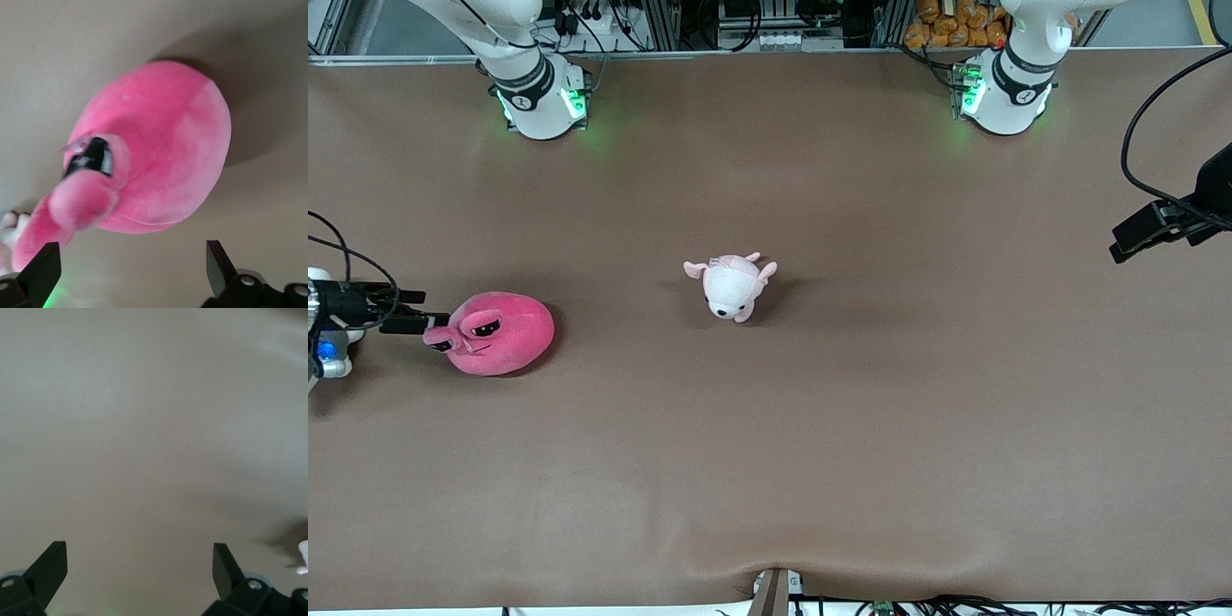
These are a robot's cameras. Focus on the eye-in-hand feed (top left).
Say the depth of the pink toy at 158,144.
17.4 cm
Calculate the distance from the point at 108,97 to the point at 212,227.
27.7 cm
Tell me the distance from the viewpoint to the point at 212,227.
38.9 cm
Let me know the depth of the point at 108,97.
20.3 cm
